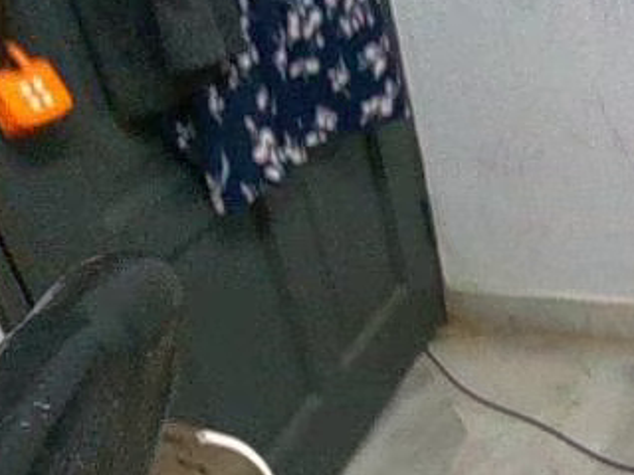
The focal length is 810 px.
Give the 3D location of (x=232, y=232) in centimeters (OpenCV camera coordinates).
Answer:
(-9.9, -0.6, 97.5)

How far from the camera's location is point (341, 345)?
46.06 inches

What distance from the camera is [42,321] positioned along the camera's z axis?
7.8 centimetres

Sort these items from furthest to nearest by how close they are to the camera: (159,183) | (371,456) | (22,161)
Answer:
1. (371,456)
2. (159,183)
3. (22,161)

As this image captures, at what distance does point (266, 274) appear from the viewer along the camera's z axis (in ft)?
3.381

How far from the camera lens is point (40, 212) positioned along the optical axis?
75.6cm

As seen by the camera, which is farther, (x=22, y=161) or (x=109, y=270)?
(x=22, y=161)

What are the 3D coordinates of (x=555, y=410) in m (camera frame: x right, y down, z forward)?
(0.360, 0.261, 1.185)

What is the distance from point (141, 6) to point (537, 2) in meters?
0.622

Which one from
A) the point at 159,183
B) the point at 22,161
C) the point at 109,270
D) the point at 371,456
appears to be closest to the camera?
the point at 109,270

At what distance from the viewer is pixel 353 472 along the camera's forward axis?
3.886 feet

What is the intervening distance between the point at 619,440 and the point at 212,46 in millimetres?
780

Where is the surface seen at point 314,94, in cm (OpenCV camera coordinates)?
(-0.3, -18.2, 102.9)

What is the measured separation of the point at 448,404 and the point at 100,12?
79.1 centimetres

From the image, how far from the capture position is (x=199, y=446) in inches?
11.73

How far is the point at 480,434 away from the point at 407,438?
0.112m

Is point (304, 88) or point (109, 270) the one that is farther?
point (304, 88)

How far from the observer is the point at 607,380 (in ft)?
3.980

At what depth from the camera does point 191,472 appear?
0.285 meters

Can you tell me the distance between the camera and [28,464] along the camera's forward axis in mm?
63

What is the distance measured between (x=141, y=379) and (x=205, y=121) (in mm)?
808

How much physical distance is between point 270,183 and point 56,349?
85.3cm

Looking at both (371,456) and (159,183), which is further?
(371,456)
